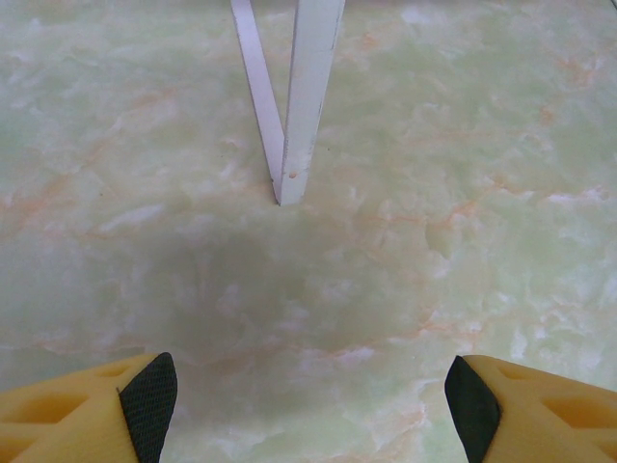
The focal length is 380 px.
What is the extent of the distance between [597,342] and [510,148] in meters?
0.116

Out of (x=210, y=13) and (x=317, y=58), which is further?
(x=210, y=13)

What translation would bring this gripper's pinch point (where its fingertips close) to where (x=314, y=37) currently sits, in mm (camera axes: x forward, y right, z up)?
(1, 0, 79)

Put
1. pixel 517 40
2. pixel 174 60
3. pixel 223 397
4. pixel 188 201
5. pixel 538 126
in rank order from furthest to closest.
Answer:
pixel 517 40
pixel 538 126
pixel 174 60
pixel 188 201
pixel 223 397

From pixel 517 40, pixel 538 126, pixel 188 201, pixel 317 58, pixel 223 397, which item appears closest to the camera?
pixel 317 58

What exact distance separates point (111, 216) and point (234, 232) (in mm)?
59

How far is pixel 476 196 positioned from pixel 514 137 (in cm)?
5.2

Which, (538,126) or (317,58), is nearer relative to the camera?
(317,58)

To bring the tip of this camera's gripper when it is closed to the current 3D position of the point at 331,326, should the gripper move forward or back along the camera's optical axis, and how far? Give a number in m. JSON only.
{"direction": "forward", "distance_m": 0.083}

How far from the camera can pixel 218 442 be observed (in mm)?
156

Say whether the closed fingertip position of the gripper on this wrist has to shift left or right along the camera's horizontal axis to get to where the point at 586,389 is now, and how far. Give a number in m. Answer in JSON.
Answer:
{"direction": "right", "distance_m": 0.051}

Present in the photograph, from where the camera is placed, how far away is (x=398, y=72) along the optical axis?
0.233 meters

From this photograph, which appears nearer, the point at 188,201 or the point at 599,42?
the point at 188,201

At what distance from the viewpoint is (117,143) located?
0.633 feet

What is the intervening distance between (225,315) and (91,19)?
0.612ft

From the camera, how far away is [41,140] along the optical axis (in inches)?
7.40

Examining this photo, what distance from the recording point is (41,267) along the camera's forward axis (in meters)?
0.169

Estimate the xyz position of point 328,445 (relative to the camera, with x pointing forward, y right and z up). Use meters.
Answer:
(0.161, 0.008, -0.092)

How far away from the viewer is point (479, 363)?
0.083m

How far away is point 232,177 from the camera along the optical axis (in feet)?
0.641

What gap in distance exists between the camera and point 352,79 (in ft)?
0.743

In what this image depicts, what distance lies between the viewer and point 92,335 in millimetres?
163

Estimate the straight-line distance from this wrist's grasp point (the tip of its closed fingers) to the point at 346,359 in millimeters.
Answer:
85

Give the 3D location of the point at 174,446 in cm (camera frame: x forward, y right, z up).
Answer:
(15.4, -5.5, -8.8)

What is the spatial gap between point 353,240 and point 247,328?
0.222 ft

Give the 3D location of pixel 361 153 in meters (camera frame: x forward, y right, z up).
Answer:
(0.211, 0.029, 0.043)
